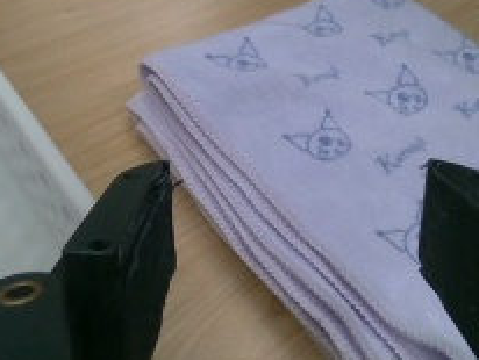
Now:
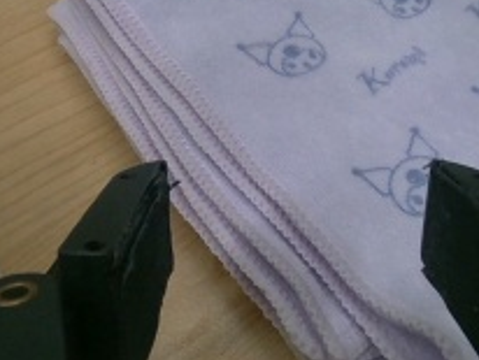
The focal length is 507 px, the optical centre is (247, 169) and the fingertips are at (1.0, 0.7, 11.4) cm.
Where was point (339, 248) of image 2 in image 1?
[372, 290]
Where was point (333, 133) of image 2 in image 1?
[360, 204]
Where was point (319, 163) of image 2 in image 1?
[352, 227]
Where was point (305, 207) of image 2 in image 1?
[344, 259]
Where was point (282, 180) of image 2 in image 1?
[325, 239]
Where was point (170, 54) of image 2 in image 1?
[234, 142]
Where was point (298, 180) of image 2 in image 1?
[337, 239]
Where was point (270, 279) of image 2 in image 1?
[323, 313]
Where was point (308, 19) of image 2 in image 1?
[335, 115]
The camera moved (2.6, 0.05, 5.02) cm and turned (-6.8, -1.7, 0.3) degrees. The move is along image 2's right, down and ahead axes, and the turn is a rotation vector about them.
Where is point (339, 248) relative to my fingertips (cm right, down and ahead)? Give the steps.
In image 1: (372, 290)
Lens distortion: small
Without the rotation = (372, 290) rotated by (6.8, 1.7, -0.3) degrees = (386, 228)
Parallax in x = 386 − 339 = 47 px
Pixels from centre = 386 − 247 = 139 px
Depth = (focal length × move right − pixels from centre × move ahead) / parallax = (507 × 2.6 − 139 × 5.02) / 47 = (1318.2 − 697.78) / 47 = 620.42 / 47 = 13.2 cm
Right of the camera = (x − centre x) × depth / focal length = (339 − 247) × 13.2 / 507 = 2.4 cm
Down from the camera = (y − centre y) × depth / focal length = (248 − 169) × 13.2 / 507 = 2.1 cm
From the fingertips = (right, down, depth) − fingertips = (2.4, 2.1, 13.2) − (1.0, 0.7, 11.4) = (1.4, 1.4, 1.8) cm
Between the fingers? no
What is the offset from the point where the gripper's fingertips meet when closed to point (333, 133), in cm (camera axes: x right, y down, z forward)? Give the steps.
In image 1: (360, 204)
Lens distortion: small
Without the rotation = (360, 204) rotated by (6.8, 1.7, -0.3) degrees = (376, 143)
Parallax in x = 376 − 333 = 43 px
Pixels from centre = 376 − 247 = 129 px
Depth = (focal length × move right − pixels from centre × move ahead) / parallax = (507 × 2.6 − 129 × 5.02) / 43 = (1318.2 − 647.58) / 43 = 670.62 / 43 = 15.6 cm
Right of the camera = (x − centre x) × depth / focal length = (333 − 247) × 15.6 / 507 = 2.6 cm
Down from the camera = (y − centre y) × depth / focal length = (133 − 169) × 15.6 / 507 = -1.1 cm
From the fingertips = (right, down, depth) − fingertips = (2.6, -1.1, 15.6) − (1.0, 0.7, 11.4) = (1.6, -1.8, 4.2) cm
Between the fingers? no
